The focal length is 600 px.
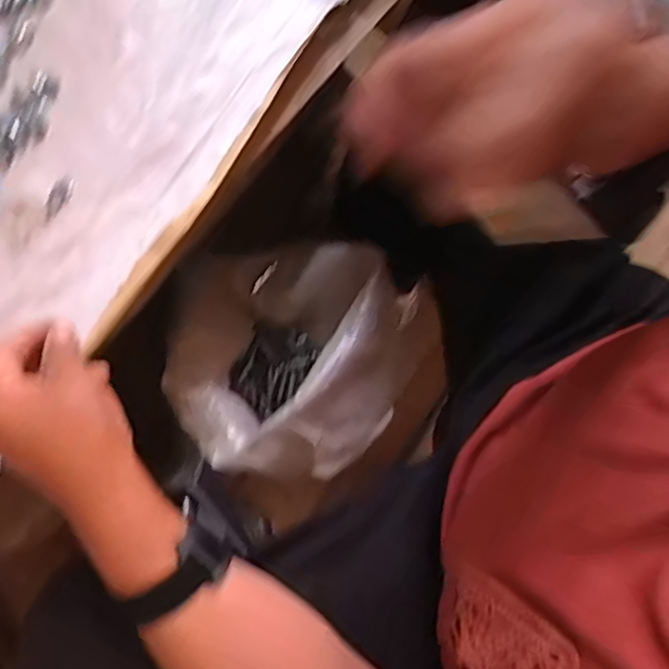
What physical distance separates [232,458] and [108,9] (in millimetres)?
420

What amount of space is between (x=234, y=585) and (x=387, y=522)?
0.510ft

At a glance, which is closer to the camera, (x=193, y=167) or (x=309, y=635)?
(x=309, y=635)

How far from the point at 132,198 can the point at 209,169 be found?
6.7cm

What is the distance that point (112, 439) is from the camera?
0.341 m

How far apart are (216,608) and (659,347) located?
29.6cm

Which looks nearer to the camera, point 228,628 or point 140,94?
point 228,628

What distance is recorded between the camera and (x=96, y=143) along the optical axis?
1.675ft

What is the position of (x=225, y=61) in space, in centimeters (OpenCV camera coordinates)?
(-9.5, -23.7, 52.3)

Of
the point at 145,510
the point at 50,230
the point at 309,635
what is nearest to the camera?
the point at 145,510

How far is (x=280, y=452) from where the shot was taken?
1.791 ft

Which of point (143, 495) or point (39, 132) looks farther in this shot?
point (39, 132)

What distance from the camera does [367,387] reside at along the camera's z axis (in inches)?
24.70

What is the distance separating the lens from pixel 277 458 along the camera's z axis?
0.547m

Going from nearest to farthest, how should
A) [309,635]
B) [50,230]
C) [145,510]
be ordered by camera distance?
[145,510] → [309,635] → [50,230]

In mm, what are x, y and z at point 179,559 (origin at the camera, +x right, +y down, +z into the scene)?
(-87, 126, 338)

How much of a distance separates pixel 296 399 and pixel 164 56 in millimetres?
328

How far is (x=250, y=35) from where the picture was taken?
1.721 feet

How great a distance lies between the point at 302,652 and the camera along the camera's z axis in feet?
1.189

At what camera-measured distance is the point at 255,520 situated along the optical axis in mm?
854

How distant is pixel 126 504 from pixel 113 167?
0.296 metres

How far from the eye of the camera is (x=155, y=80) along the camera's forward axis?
1.733 feet

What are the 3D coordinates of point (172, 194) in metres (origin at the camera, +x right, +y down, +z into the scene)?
(-0.133, -0.115, 0.495)
